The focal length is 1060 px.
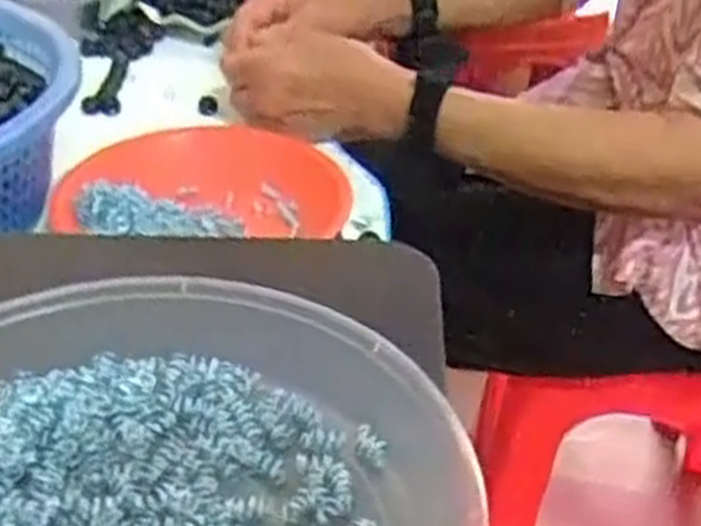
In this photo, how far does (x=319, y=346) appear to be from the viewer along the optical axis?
1.365 feet

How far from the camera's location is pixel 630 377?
3.031ft

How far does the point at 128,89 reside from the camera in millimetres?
912

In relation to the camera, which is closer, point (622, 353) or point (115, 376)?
point (115, 376)

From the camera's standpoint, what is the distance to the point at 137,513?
36.4 cm

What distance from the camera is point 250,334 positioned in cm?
42.8

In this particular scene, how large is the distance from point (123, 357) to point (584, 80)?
0.60 m

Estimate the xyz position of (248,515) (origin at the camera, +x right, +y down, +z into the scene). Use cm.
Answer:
(-3.6, 9.0, 36.6)

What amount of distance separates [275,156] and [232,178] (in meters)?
0.03

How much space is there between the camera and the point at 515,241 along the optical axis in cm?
83.6

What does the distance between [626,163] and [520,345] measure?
22.1cm

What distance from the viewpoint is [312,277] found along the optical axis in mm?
527

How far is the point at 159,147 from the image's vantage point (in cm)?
77.0

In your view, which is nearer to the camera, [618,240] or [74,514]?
[74,514]

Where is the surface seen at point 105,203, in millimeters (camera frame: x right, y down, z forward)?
(-160, -38, 691)

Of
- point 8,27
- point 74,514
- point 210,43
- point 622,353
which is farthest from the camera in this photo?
point 210,43

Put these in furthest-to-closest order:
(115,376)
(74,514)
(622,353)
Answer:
(622,353) → (115,376) → (74,514)

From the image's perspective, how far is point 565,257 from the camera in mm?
832

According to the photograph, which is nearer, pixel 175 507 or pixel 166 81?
pixel 175 507

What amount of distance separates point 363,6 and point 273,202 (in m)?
0.26

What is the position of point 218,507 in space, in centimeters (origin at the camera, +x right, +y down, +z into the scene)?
(-4.7, 8.7, 36.6)

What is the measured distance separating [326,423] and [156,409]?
0.07m

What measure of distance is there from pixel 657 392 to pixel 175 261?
0.56m
